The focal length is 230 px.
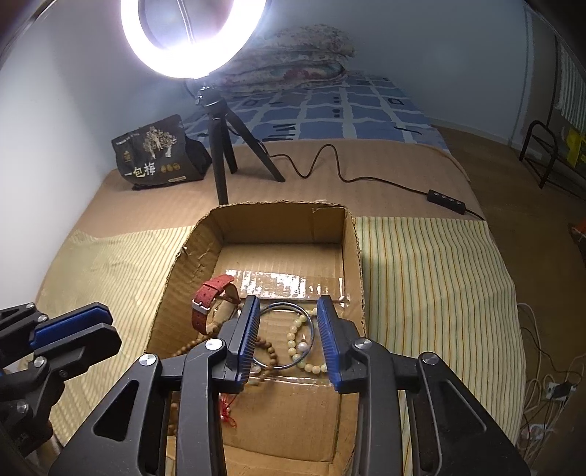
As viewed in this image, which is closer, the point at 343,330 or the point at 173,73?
the point at 343,330

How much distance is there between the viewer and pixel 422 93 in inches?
40.89

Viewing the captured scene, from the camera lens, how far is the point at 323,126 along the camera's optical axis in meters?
0.536

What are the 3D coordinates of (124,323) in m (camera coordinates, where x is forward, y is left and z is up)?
(0.239, 0.230, -0.112)

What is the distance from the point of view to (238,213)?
0.835 feet

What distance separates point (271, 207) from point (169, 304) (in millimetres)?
147

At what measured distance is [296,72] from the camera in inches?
31.11

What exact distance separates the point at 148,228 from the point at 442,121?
1.757 meters

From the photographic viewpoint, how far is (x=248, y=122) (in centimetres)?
62.7

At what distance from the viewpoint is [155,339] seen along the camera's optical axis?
166mm

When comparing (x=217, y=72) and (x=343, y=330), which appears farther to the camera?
(x=217, y=72)

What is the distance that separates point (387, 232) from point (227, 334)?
247 millimetres

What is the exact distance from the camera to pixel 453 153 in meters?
0.943

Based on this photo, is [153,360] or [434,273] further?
[434,273]

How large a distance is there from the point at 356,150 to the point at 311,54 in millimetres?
676

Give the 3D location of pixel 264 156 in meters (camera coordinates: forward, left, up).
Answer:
(0.345, 0.038, 0.142)

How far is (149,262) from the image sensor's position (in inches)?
11.88

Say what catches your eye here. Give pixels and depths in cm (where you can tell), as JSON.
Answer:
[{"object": "open cardboard box", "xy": [278, 220], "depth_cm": 25.5}, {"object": "black tripod", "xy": [220, 147], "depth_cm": 29.4}, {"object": "cream bead bracelet", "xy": [297, 324]}, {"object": "black bag", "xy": [158, 154], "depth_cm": 38.7}, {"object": "red-strap watch", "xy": [211, 300], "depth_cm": 18.3}]
